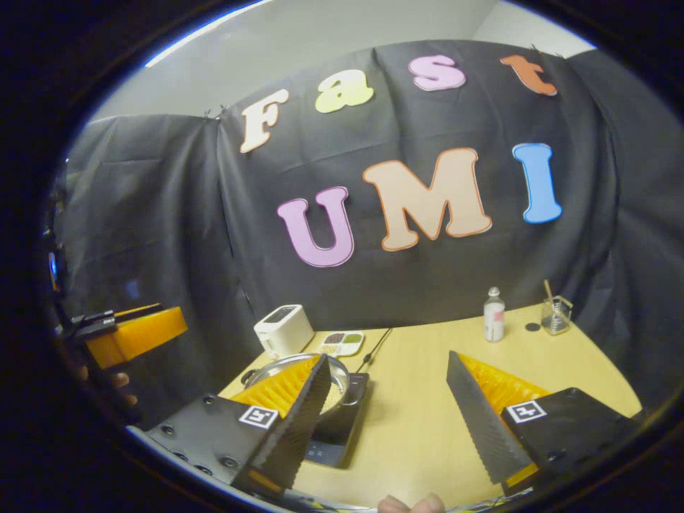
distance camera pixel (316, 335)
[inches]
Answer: around 35.1 in
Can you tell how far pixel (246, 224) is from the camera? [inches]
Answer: around 34.4 in
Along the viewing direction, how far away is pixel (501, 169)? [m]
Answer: around 0.552 m
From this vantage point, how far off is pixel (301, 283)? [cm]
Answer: around 88.1 cm
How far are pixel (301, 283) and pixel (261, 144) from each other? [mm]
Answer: around 630 mm
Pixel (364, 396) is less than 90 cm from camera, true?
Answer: yes
